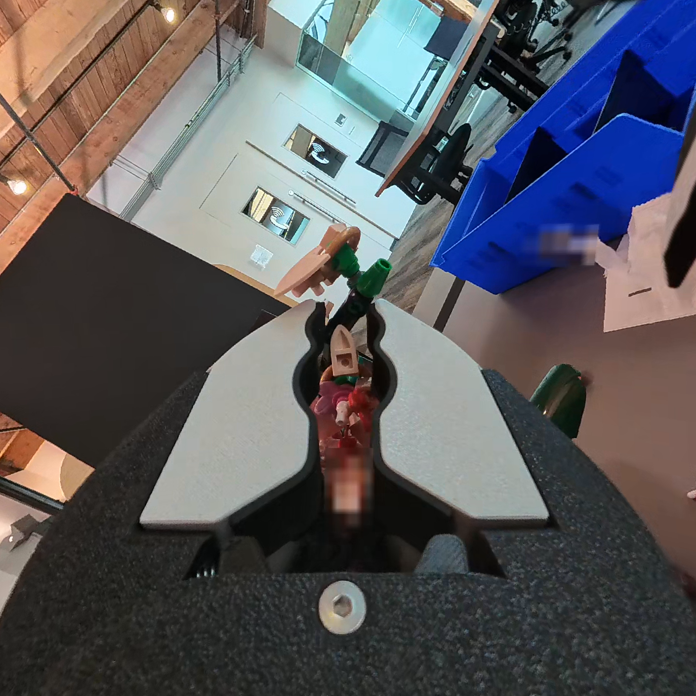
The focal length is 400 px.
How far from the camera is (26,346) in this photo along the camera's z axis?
505mm

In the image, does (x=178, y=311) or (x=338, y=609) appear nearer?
(x=338, y=609)

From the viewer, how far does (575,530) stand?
63 millimetres

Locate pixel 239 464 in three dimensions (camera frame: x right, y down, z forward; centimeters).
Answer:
(-2.0, 2.1, 7.3)

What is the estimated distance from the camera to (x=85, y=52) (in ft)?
10.726

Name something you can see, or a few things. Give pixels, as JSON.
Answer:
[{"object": "dark door panels", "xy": [314, 153]}]

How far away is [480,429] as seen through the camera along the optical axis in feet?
0.263

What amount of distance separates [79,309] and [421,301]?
1.986ft

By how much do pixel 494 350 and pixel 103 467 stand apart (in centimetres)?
46.6

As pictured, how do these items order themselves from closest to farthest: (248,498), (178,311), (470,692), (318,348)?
(470,692)
(248,498)
(318,348)
(178,311)

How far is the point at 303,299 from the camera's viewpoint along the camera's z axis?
2267 mm

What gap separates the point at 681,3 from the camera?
356mm

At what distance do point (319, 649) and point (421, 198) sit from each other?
3316 millimetres

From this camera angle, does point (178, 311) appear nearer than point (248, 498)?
No

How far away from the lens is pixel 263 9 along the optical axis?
15.234ft

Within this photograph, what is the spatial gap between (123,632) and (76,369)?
1.802 feet

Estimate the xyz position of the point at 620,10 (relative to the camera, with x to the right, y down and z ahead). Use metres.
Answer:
(1.823, -2.270, 2.599)

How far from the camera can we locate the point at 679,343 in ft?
0.908
